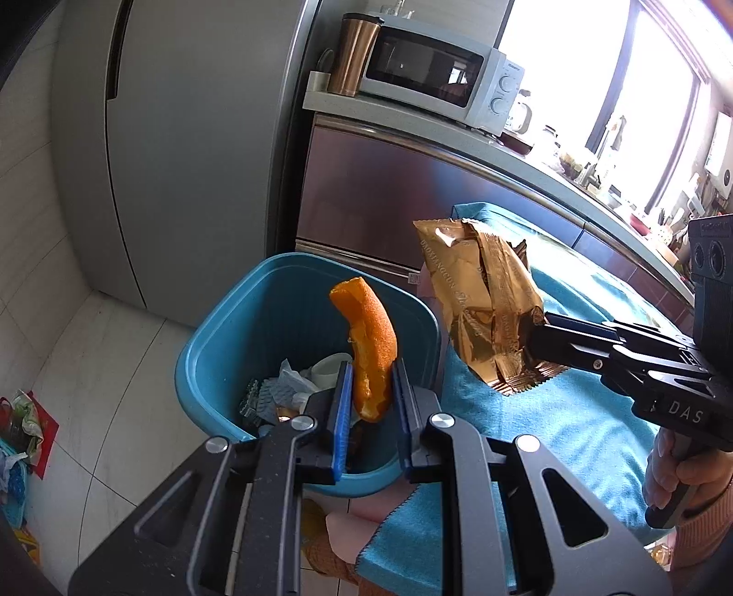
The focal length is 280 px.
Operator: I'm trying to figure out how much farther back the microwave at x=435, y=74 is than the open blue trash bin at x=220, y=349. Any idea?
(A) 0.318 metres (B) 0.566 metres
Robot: (A)
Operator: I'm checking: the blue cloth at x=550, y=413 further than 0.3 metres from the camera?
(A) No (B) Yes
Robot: (A)
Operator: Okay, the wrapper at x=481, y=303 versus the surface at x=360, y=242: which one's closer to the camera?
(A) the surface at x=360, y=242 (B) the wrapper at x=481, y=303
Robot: (B)
